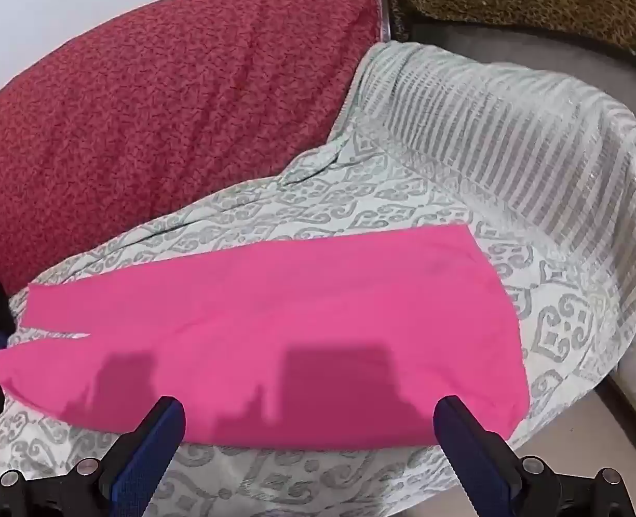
* **the surface at x=58, y=187 depth value:** 52.3 centimeters
* **the surface at x=479, y=137 range from camera:** 39.4 centimeters
* **estimated depth of the surface at x=158, y=238:** 56.7 centimeters
* **spatial distance the surface at x=369, y=64 to the surface at x=158, y=238:** 53.8 centimeters
* **the surface at x=565, y=406 distance from viewpoint:** 23.7 centimeters
